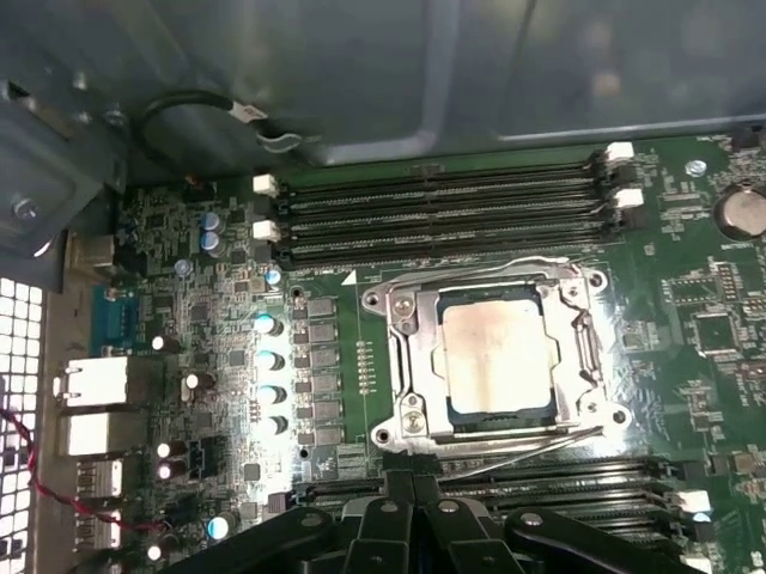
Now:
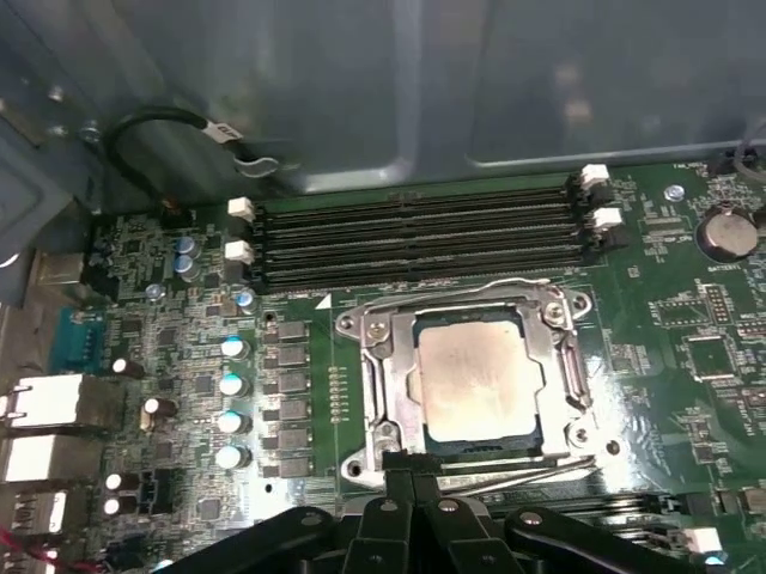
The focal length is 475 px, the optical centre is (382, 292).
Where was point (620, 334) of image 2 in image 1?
[632, 310]
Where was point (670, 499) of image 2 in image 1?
[669, 465]
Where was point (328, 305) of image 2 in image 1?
[354, 281]
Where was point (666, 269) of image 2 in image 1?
[680, 247]
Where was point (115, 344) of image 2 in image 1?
[149, 320]
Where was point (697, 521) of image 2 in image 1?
[690, 485]
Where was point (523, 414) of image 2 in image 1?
[539, 387]
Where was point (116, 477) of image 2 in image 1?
[165, 447]
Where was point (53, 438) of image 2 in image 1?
[107, 416]
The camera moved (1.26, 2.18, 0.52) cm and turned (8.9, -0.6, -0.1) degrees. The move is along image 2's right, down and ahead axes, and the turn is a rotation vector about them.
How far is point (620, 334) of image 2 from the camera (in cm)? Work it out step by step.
Same point in image 1: (632, 310)
Lens distortion: small
With the camera's turn undone = (632, 310) rotated by (-8.9, 0.6, 0.1) degrees = (643, 386)
Parallax in y = 386 - 334 = 52 px
Pixels from centre = 386 - 292 = 94 px
Depth = (focal length * move down - pixels from centre * move ahead) / parallax = (475 * 2.18 - 94 * 0.52) / 52 = (1035.5 - 48.88) / 52 = 986.62 / 52 = 19.0 cm
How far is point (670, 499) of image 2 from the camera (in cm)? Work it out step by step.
Same point in image 1: (669, 465)
Lens distortion: small
With the camera's turn undone = (669, 465) rotated by (-8.9, 0.6, 0.1) degrees = (697, 556)
Parallax in y = 556 - 499 = 57 px
Pixels from centre = 556 - 292 = 264 px
Depth = (focal length * move down - pixels from centre * move ahead) / parallax = (475 * 2.18 - 264 * 0.52) / 57 = (1035.5 - 137.28) / 57 = 898.22 / 57 = 15.8 cm
